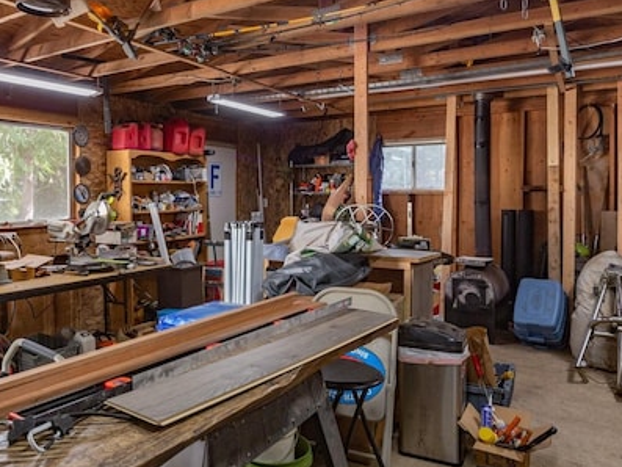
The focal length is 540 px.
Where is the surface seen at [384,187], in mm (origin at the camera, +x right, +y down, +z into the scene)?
(993, -645, 7681)

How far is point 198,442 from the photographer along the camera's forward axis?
4.00 ft

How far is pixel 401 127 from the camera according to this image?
24.8ft

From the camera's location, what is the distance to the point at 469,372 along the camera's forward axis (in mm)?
3727

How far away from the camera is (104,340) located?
4344 millimetres

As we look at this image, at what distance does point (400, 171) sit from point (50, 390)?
6.73 metres

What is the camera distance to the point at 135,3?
12.8ft

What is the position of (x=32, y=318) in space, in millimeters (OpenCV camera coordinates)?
(-2741, 843, 4982)

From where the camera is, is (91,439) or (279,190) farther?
(279,190)

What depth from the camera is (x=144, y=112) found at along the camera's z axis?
21.1 feet

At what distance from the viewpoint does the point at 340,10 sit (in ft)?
11.6

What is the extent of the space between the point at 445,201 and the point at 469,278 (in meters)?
1.11

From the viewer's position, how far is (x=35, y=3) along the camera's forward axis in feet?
6.36

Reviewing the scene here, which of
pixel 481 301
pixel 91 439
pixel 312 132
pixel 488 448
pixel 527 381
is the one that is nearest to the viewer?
pixel 91 439

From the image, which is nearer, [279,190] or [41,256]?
[41,256]

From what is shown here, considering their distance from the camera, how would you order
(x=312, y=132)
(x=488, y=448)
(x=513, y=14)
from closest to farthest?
1. (x=488, y=448)
2. (x=513, y=14)
3. (x=312, y=132)

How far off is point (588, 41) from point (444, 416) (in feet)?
10.8

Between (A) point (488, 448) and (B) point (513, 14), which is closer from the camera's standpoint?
(A) point (488, 448)

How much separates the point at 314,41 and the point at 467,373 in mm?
2835

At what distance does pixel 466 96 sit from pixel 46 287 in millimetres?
5288

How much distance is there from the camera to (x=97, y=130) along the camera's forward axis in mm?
5683

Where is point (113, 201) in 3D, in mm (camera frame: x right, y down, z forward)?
(-1998, -326, 5222)

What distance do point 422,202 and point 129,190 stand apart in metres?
3.91
